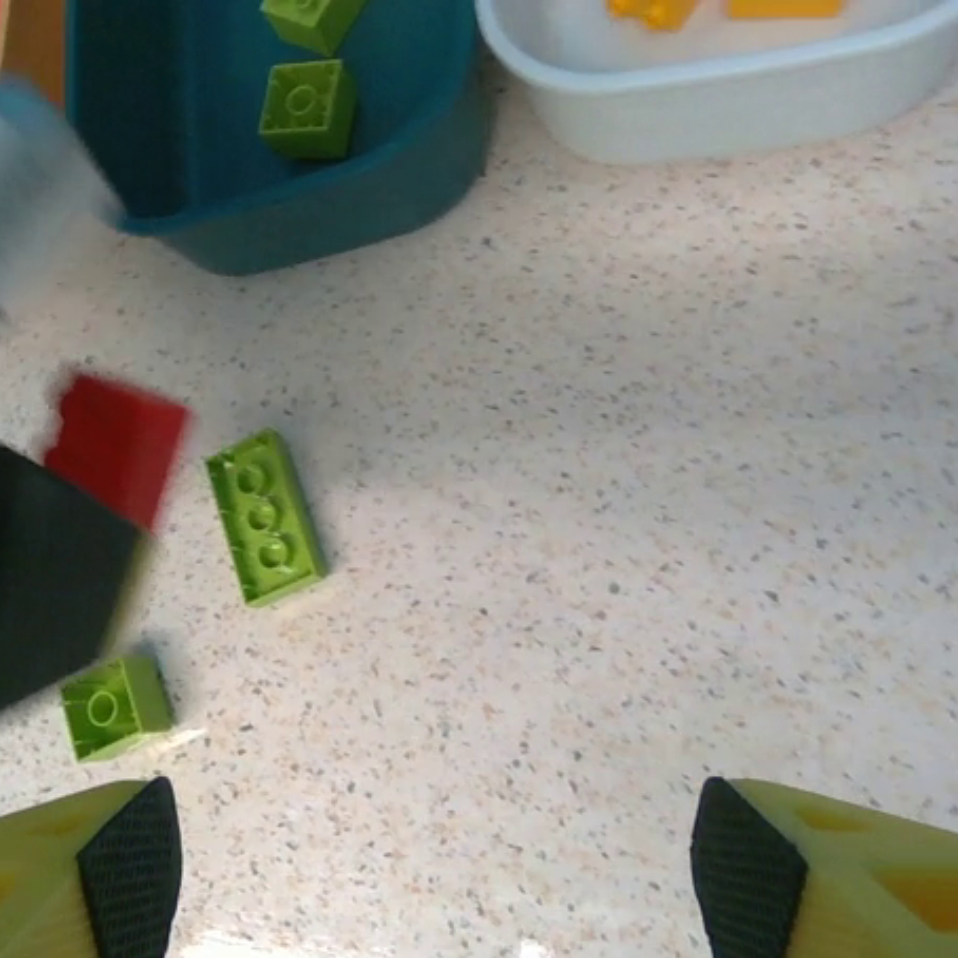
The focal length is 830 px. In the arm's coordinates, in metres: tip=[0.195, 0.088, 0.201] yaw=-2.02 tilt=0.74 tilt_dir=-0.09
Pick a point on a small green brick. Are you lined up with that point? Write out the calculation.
Small green brick: at (266, 522)
Spot straight below the gripper: (614, 744)
Gap right in the picture ≈ -0.127 m
Gap up in the picture ≈ 0.083 m
Picture right, in the arm's axes = (cos(yaw), sin(yaw)) = (cos(-2.02), sin(-2.02)) = (-0.434, -0.901)
Picture up, in the arm's axes = (-sin(yaw), cos(yaw)) = (0.901, -0.434)
Move = gap right * picture right + gap up * picture up = -0.127 * (-0.434, -0.901) + 0.083 * (0.901, -0.434) = (0.130, 0.078) m
Target = tip + move = (0.195, 0.088) + (0.130, 0.078) = (0.325, 0.166) m
Distance to move = sqrt(0.130^2 + 0.078^2) = 0.152 m
Lined up (within 0.02 m)? 0.152 >= 0.02, so no
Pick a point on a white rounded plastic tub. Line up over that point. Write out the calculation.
White rounded plastic tub: at (627, 93)
Spot straight below the gripper: (614, 744)
Gap right in the picture ≈ 0.022 m
Gap up in the picture ≈ 0.194 m
Picture right, in the arm's axes = (cos(yaw), sin(yaw)) = (cos(-2.02), sin(-2.02)) = (-0.434, -0.901)
Picture up, in the arm's axes = (-sin(yaw), cos(yaw)) = (0.901, -0.434)
Move = gap right * picture right + gap up * picture up = 0.022 * (-0.434, -0.901) + 0.194 * (0.901, -0.434) = (0.165, -0.104) m
Target = tip + move = (0.195, 0.088) + (0.165, -0.104) = (0.360, -0.016) m
Distance to move = sqrt(0.165^2 + (-0.104)^2) = 0.195 m
Lined up already (within 0.02 m)? 0.195 >= 0.02, so no
